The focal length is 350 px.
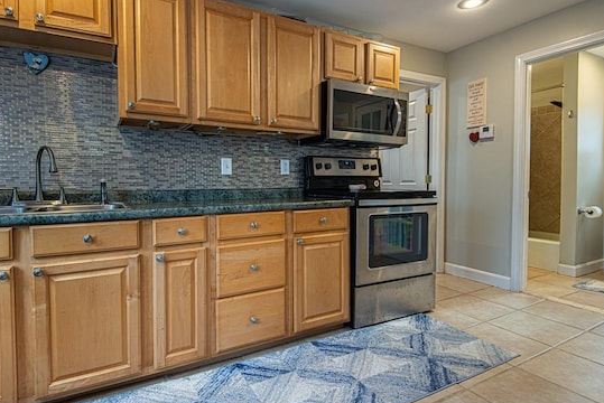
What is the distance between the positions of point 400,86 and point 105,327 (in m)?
3.48

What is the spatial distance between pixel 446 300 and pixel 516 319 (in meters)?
0.50

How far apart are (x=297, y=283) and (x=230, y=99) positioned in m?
1.17

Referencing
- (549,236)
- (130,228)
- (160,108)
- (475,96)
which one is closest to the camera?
(130,228)

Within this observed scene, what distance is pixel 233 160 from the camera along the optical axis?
95.6 inches

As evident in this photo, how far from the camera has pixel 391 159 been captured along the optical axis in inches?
154

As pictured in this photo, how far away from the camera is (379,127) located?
2.67 meters

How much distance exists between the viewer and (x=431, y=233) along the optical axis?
2.65 m

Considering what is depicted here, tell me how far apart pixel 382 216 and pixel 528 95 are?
186 cm

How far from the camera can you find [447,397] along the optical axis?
1.64 meters

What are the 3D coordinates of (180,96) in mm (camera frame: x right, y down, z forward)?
(-677, -585, 1913)

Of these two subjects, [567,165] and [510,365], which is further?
[567,165]

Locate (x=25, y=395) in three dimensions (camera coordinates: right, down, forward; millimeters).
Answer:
(-1140, 800, 1370)

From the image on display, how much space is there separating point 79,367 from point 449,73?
3.91 metres

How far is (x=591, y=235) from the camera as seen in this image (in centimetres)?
393

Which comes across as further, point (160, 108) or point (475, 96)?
point (475, 96)

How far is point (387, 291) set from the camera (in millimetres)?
2446

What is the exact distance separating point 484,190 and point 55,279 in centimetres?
342

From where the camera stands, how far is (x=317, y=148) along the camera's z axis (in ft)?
9.25

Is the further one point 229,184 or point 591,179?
point 591,179

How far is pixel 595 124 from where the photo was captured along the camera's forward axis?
3907mm

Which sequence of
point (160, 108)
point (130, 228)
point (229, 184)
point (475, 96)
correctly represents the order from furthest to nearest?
1. point (475, 96)
2. point (229, 184)
3. point (160, 108)
4. point (130, 228)

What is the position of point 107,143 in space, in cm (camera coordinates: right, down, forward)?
(-115, -34, 199)
